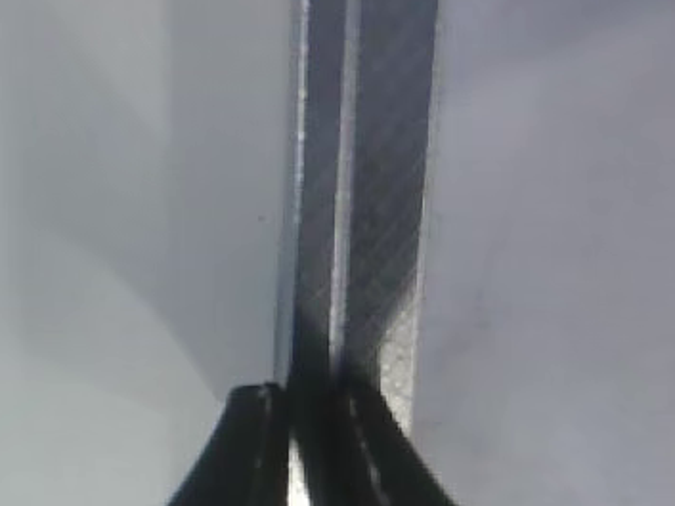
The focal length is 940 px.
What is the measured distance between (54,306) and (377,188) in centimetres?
4.9

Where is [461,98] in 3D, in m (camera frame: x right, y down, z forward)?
(0.015, -0.018, 0.112)

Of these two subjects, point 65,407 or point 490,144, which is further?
point 65,407

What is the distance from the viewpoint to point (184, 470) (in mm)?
139

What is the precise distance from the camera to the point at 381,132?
0.369ft

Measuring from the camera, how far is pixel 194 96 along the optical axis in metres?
0.11

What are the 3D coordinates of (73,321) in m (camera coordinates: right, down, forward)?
(-0.037, 0.010, 0.130)

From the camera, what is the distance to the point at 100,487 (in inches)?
5.48

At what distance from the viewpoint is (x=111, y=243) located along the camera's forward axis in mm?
122

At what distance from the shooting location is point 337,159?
0.11 meters

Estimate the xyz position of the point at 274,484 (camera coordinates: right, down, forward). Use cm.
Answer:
(-0.6, 2.3, 9.6)

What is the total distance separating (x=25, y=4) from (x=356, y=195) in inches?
1.89

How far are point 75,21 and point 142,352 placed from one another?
0.05m

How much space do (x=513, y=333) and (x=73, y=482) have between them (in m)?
0.07

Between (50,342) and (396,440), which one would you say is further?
(50,342)

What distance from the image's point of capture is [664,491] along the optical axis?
0.434 feet

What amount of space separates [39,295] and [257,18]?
0.05 meters

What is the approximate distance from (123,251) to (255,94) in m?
0.03

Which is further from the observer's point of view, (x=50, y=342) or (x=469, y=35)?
(x=50, y=342)

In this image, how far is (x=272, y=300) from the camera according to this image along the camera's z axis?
12.2 centimetres

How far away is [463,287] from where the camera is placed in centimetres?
11.9
